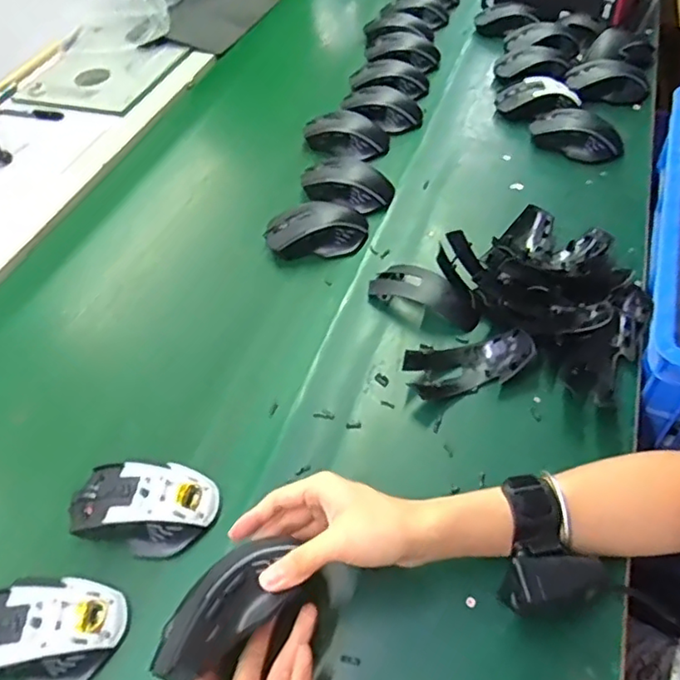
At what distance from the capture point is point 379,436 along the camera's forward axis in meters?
0.532

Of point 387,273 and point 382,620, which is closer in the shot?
point 382,620

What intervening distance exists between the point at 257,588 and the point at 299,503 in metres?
0.067

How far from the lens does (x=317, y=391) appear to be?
56.9 centimetres

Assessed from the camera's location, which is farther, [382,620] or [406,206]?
[406,206]

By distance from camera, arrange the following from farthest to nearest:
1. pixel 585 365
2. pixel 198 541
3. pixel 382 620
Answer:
pixel 585 365 > pixel 198 541 > pixel 382 620

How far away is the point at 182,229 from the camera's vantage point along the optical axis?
803 millimetres

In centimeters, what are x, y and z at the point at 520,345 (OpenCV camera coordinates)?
(16.6, 0.5, 53.9)

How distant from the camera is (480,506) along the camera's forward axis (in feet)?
1.366

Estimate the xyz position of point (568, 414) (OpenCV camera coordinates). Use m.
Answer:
(0.206, 0.067, 0.528)

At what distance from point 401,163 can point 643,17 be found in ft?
1.872

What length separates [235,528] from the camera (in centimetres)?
44.5

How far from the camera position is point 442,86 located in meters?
0.890

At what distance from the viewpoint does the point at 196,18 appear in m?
1.057

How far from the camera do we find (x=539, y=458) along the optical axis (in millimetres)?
507

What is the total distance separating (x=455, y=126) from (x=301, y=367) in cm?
44.6

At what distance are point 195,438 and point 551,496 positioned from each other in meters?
0.329

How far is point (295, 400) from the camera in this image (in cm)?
56.6

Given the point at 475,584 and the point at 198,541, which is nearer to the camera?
the point at 475,584

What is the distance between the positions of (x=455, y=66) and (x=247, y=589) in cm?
80.6

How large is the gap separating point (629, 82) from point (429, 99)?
28.3 centimetres

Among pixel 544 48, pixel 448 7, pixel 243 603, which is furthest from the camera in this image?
pixel 448 7

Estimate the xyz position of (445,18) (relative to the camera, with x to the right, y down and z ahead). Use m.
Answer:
(0.185, -0.560, 1.020)
